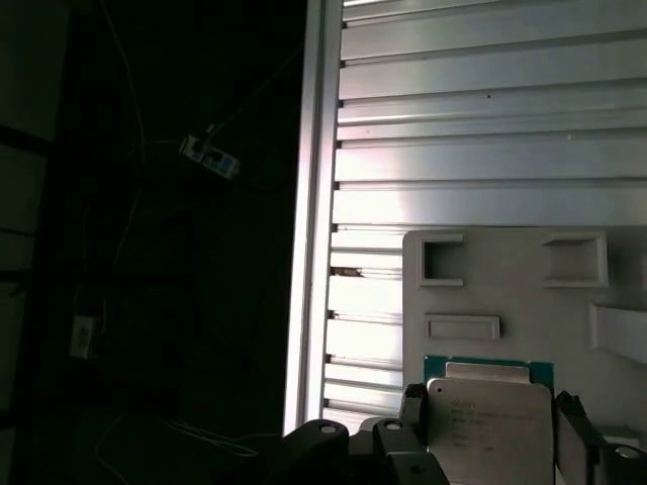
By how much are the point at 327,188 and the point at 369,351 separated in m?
0.14

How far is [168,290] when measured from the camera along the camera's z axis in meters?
1.30

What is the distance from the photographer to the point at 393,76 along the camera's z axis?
352mm

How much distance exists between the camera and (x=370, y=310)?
13.34 inches

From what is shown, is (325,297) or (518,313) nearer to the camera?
(518,313)

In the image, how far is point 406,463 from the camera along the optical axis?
0.322ft

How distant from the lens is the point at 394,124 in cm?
34.8

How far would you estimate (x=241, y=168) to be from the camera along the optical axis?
1263 millimetres

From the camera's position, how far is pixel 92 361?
1.35 meters

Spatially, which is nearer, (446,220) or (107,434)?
(446,220)

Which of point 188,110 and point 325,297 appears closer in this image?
point 325,297

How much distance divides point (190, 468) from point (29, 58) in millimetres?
1431

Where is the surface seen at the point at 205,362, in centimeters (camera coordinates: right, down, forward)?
(-36.2, 34.8, 124.3)

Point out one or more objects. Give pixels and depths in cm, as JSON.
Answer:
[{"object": "grey tray", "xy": [504, 294], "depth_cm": 30.7}]

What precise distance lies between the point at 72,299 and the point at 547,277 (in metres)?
1.53

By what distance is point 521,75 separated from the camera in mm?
325

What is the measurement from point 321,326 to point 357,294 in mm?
41

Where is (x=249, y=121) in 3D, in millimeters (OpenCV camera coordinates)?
(-231, -407, 1267)
